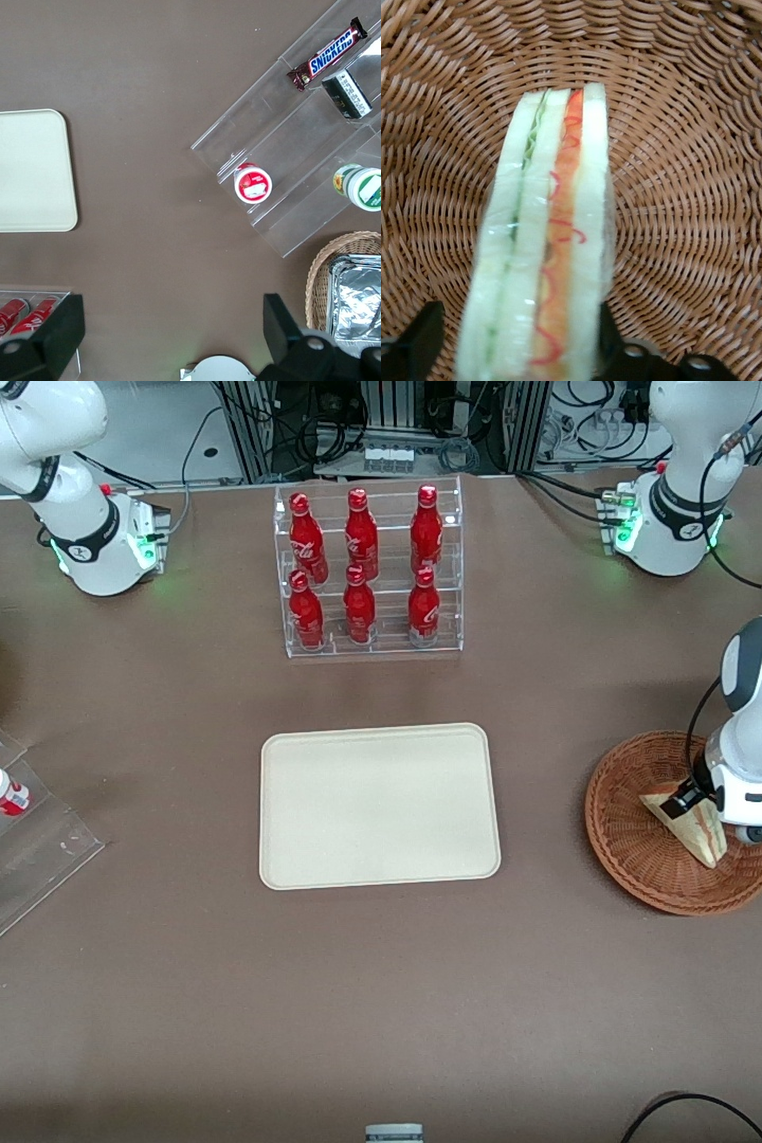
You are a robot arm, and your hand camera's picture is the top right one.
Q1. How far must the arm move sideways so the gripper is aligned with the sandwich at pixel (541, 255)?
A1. Right: 1.1 centimeters

